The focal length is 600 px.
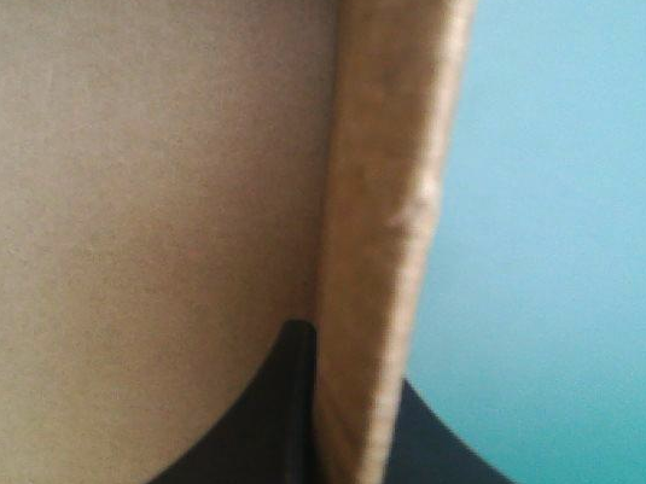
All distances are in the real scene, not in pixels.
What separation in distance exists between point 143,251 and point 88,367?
0.04 metres

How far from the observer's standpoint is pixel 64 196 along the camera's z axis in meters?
0.15

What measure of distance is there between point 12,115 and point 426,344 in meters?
0.13

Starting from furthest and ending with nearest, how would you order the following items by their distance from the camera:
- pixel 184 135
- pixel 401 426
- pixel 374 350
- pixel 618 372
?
pixel 618 372, pixel 184 135, pixel 401 426, pixel 374 350

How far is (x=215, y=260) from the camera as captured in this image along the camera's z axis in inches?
6.28

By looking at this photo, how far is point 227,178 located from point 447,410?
0.316 ft

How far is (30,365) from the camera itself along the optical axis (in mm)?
164

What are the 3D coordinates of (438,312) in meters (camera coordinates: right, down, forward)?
(0.034, 0.020, 0.177)

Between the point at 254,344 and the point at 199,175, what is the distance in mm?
49

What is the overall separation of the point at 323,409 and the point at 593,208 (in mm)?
129

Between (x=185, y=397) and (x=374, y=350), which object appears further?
(x=185, y=397)

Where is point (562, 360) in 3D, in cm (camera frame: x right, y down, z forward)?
(7.3, 3.6, 18.5)

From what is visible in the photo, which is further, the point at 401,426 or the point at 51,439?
the point at 51,439

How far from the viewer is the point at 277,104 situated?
14.9 centimetres

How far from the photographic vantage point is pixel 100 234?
0.512 feet

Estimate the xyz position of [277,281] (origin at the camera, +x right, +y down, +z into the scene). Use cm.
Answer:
(-1.2, 1.1, 16.2)

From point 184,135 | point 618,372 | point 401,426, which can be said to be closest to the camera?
point 401,426

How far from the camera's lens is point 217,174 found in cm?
15.3

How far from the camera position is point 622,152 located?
6.89 inches

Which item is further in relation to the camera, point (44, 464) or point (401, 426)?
point (44, 464)

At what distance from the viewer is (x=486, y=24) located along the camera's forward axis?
162 mm

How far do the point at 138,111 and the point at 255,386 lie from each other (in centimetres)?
8.4

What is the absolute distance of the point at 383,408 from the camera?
0.06 metres
